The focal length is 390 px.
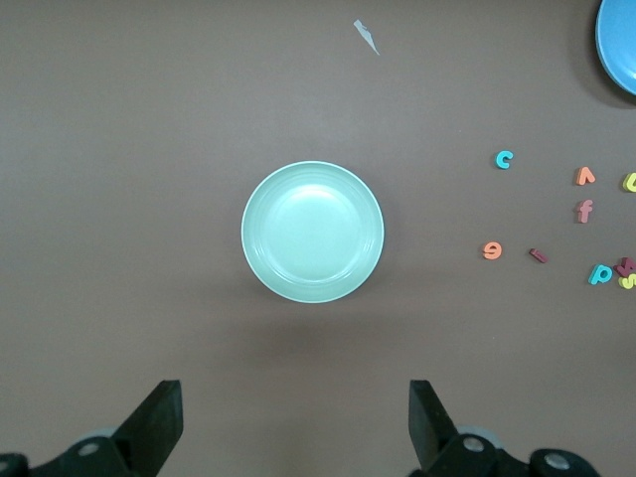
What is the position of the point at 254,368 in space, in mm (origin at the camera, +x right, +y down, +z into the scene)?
(-100, 189, 580)

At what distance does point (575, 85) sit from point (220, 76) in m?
0.50

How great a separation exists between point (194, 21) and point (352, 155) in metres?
0.28

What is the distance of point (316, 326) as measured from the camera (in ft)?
1.88

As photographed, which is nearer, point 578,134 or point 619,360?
point 578,134

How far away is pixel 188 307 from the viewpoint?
1.867 ft

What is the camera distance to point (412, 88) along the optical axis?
1.750ft

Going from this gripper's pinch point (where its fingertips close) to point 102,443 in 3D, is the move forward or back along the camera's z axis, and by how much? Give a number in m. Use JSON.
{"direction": "back", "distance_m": 0.058}

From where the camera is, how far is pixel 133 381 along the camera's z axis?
0.58m

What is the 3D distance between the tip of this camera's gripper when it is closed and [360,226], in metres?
0.40

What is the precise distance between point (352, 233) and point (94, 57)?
43.1 cm

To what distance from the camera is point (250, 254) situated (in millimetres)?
537

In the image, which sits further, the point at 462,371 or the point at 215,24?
the point at 462,371

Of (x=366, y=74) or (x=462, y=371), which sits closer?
(x=366, y=74)

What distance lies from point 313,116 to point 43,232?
42.5cm

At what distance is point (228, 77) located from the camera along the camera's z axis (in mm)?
530

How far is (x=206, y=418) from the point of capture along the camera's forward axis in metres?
0.59

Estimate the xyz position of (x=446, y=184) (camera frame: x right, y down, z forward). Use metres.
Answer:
(0.180, -0.084, 0.550)

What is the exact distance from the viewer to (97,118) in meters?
0.54

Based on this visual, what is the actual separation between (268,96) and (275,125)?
0.132ft

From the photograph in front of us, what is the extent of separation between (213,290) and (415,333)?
0.31 metres

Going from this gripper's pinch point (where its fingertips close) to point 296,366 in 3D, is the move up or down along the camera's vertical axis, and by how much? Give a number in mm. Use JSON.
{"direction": "down", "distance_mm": 124}

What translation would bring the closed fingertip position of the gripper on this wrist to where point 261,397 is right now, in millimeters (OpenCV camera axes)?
(-80, 173, 422)

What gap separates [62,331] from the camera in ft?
1.88

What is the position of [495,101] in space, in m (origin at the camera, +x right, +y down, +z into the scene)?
(0.244, -0.198, 0.536)
